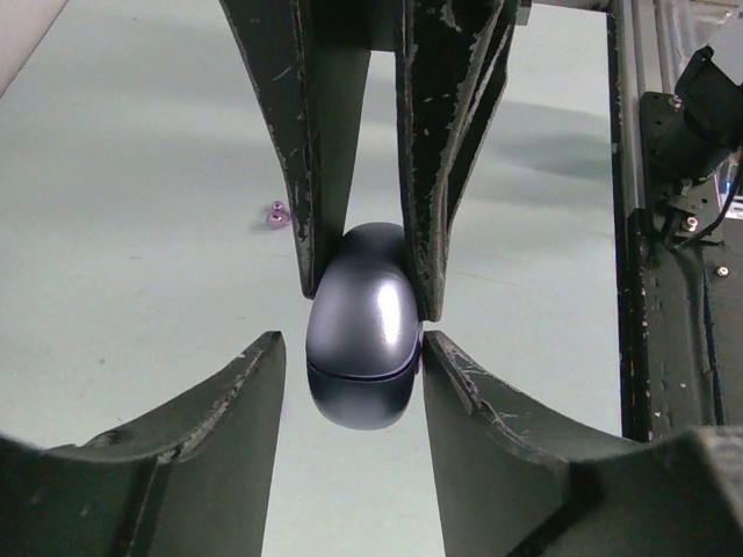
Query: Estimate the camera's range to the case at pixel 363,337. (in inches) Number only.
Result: 4.7
